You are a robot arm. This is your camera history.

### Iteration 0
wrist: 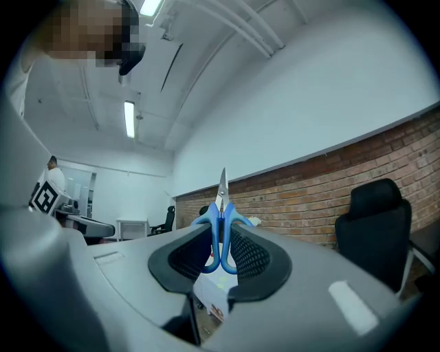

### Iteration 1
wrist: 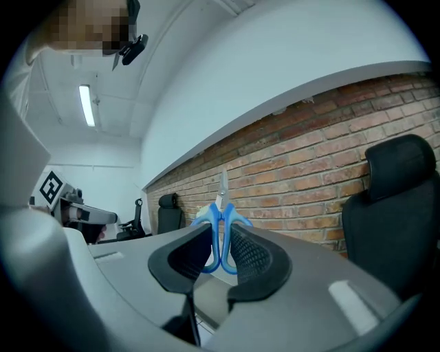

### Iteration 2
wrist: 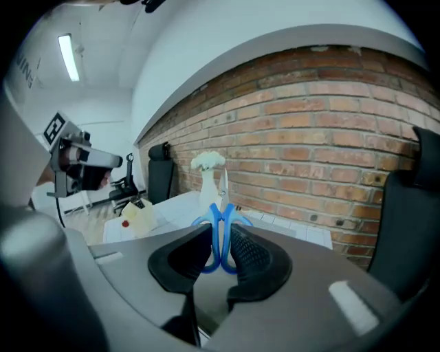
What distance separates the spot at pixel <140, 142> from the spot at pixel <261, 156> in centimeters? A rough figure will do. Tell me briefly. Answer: Estimated: 286 cm.
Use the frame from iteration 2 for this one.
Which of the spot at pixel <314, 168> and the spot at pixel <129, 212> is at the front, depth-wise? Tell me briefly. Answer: The spot at pixel <314, 168>, by the look of it.
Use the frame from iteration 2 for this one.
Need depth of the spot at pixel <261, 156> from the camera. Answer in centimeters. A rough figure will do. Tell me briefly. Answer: The camera is 40 cm from the spot at pixel <261, 156>.
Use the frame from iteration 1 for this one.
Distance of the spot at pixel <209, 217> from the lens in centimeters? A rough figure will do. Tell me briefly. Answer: Estimated at 11 cm.
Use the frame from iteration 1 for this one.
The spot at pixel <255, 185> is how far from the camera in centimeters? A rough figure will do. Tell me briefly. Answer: 52 cm or so.
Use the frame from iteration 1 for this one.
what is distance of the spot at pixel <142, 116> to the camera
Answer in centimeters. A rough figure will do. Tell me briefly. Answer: About 204 cm from the camera.
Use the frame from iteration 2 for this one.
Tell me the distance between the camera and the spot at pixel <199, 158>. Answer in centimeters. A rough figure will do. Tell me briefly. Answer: Looks like 42 cm.
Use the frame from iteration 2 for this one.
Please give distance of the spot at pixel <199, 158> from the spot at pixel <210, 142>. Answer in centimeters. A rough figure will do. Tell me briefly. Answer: My estimate is 20 cm.
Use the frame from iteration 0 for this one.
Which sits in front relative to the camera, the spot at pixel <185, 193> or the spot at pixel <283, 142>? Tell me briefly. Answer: Going with the spot at pixel <283, 142>.
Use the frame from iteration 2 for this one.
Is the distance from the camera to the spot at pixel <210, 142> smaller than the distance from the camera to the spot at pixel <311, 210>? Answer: No
